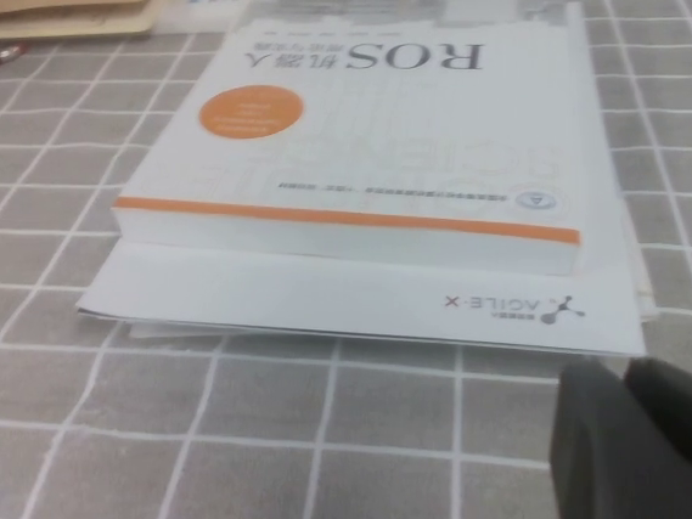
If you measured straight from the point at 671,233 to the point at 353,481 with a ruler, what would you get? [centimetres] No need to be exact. 18 cm
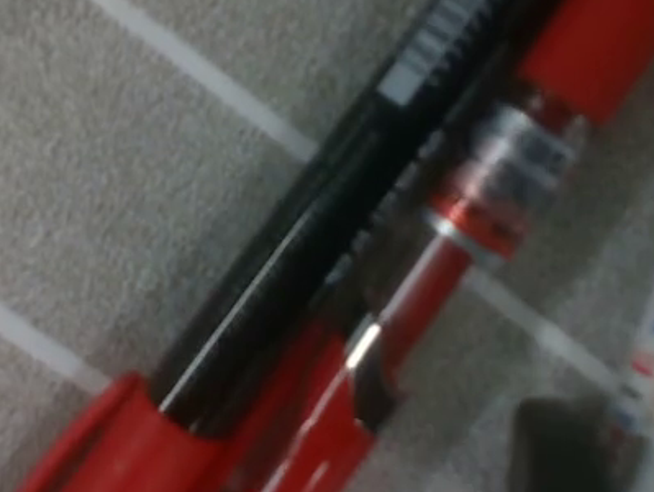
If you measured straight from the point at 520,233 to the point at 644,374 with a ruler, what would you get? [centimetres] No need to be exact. 2 cm
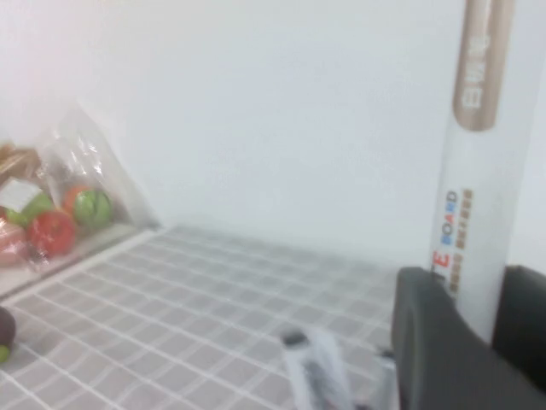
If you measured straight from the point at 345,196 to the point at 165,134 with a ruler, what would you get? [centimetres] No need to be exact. 36 cm
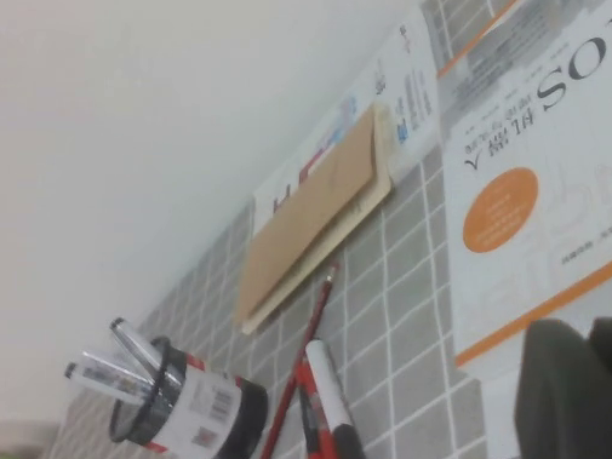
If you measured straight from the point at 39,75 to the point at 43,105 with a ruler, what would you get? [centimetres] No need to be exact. 4 cm
